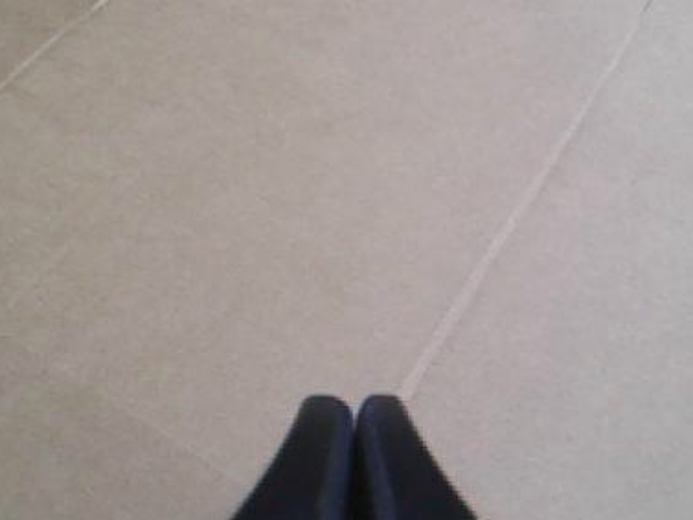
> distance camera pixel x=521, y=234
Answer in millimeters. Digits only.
299
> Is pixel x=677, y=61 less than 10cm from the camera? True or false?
false
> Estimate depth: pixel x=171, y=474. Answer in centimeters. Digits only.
26.0
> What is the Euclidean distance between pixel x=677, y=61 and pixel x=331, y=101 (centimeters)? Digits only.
13.0
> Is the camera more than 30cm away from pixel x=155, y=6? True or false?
true
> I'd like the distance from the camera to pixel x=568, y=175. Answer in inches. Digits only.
12.3
